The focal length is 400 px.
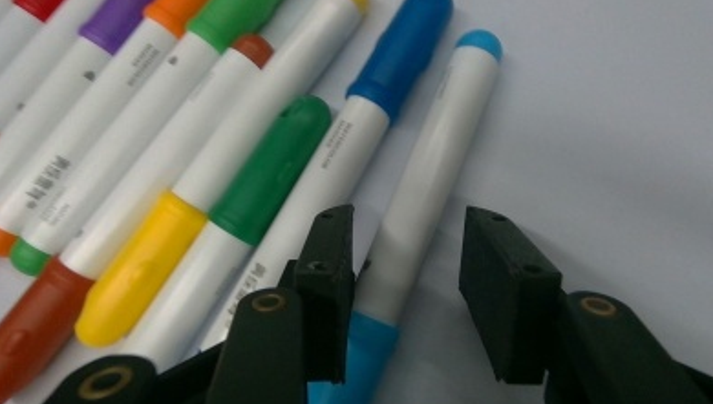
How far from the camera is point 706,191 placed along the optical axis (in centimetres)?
10.9

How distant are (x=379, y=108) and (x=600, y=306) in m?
0.077

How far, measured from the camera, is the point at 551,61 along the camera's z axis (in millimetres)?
126

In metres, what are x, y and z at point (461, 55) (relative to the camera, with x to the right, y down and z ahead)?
(0.032, -0.044, 0.119)

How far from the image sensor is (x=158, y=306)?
0.365ft

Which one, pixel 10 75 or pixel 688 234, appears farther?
pixel 10 75

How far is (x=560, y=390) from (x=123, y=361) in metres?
0.069

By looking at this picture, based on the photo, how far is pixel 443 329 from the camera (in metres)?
0.110

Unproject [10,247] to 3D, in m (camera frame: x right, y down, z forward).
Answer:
(-0.108, 0.014, 0.126)

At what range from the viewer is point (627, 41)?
0.124 m

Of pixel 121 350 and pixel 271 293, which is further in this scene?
pixel 121 350

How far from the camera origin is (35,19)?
146 mm

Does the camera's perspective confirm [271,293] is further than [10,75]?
No

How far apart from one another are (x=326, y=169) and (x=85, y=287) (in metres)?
0.078

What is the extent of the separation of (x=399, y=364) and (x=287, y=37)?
106mm

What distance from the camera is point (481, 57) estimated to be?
0.119m

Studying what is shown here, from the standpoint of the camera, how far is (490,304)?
0.077 meters
